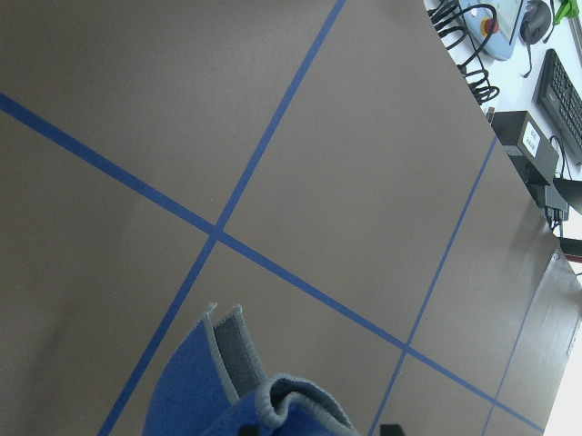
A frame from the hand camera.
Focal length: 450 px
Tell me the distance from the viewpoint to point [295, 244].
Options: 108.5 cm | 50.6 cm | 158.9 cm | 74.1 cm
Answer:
50.6 cm
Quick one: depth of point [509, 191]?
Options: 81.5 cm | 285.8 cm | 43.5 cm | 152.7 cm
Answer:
81.5 cm
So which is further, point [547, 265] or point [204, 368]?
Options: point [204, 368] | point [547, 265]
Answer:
point [547, 265]
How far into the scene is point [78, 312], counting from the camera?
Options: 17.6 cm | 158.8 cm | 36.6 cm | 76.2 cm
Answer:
36.6 cm
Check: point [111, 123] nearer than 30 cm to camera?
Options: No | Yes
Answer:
No
